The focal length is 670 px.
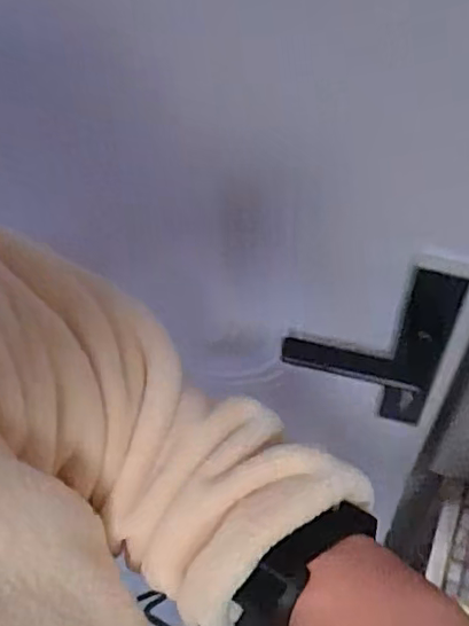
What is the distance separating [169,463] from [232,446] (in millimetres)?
31

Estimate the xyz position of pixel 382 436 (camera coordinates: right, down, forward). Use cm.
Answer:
(16.1, 13.3, 69.5)

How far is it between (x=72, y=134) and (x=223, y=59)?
0.386ft

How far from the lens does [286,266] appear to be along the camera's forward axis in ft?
1.844

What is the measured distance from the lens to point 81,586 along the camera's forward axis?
277mm

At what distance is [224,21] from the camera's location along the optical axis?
0.322 m

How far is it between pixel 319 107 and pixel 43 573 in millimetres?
291

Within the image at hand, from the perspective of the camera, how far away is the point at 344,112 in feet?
1.346

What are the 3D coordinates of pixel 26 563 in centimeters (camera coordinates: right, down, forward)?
(-7.4, 9.3, 24.8)

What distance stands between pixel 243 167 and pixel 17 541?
0.295 m

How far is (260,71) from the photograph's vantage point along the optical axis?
1.209 ft

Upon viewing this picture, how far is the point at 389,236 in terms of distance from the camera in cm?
53.1

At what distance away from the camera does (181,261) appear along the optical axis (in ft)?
1.820

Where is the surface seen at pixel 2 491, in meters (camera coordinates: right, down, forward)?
(-0.078, 0.063, 0.238)

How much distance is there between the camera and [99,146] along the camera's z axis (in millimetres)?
441

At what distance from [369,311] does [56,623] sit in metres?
0.409

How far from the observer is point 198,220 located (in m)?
0.514
